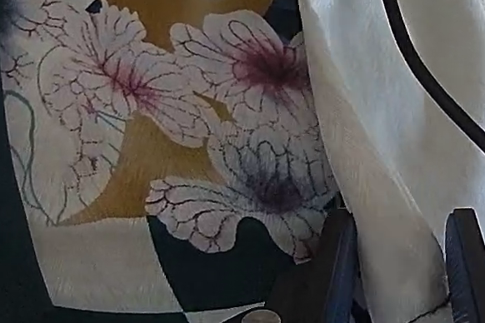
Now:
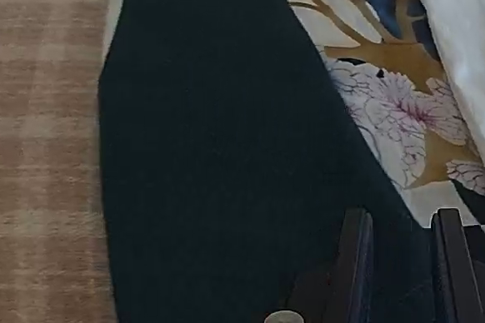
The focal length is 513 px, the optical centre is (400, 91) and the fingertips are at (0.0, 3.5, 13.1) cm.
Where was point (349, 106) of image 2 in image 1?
[16, 55]
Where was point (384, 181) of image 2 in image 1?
[13, 202]
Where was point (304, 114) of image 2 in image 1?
out of view
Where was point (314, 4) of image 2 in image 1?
out of view
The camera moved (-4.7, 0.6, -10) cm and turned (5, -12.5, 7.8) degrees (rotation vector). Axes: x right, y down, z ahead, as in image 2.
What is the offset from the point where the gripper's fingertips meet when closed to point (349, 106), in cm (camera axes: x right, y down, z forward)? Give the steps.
Same point in image 1: (16, 55)
Lens distortion: too large to triangulate
Estimated depth ≈ 21.6 cm
Right of the camera = (x − centre x) × depth / focal length = (349 − 400) × 21.6 / 513 = -2.1 cm
Down from the camera = (y − centre y) × depth / focal length = (106 − 91) × 21.6 / 513 = 0.6 cm
From the fingertips = (right, down, depth) − fingertips = (-2.1, 0.6, 21.6) − (0.0, 3.5, 13.1) = (-2.1, -2.9, 8.5) cm
Between the fingers? no
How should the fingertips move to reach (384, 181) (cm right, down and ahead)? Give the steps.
Same point in image 1: (13, 202)
Lens distortion: too large to triangulate
Estimated depth ≈ 18.6 cm
Right of the camera = (x − centre x) × depth / focal length = (384 − 400) × 18.6 / 513 = -0.6 cm
Down from the camera = (y − centre y) × depth / focal length = (181 − 91) × 18.6 / 513 = 3.3 cm
From the fingertips = (right, down, depth) − fingertips = (-0.6, 3.3, 18.6) − (0.0, 3.5, 13.1) = (-0.6, -0.2, 5.5) cm
Between the fingers? no
